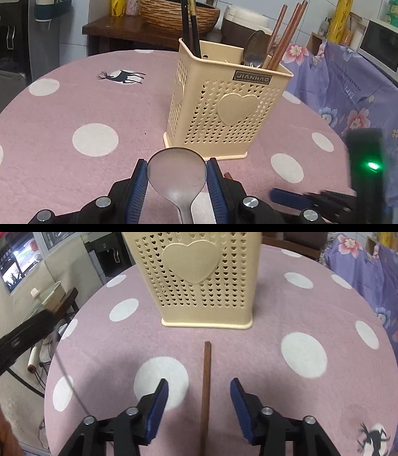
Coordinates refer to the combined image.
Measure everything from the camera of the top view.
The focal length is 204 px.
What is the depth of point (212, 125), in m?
0.255
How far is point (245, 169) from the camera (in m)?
0.295
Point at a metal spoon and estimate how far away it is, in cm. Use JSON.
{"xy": [178, 181], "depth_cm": 11.7}
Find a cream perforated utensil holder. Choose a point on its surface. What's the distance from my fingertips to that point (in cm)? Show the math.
Where the fingertips would meet: pixel (176, 164), depth ≈ 13.1 cm
Cream perforated utensil holder: pixel (223, 101), depth ≈ 22.9 cm
Forward = object depth - fingertip depth = 22.9 - 13.1 = 9.8 cm
Right of the fingertips ≈ 5.3 cm
Down from the fingertips ≈ -4.6 cm
Distance = sqrt(forward^2 + right^2 + down^2) = sqrt(9.8^2 + 5.3^2 + (-4.6)^2) = 12.1 cm
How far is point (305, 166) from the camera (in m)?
0.321
